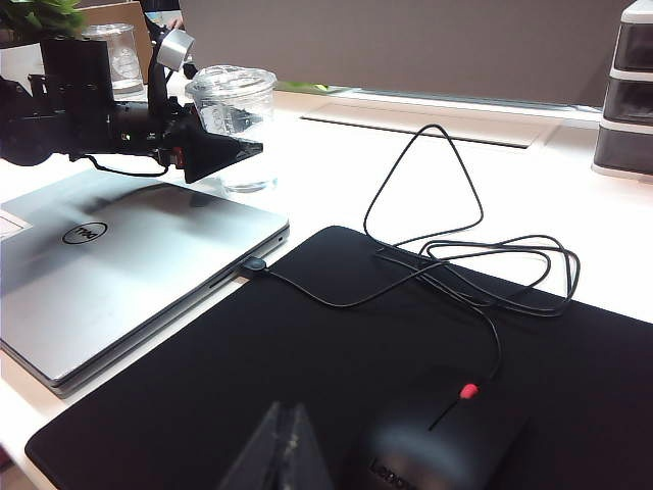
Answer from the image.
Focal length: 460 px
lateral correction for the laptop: left
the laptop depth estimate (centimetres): 40.5
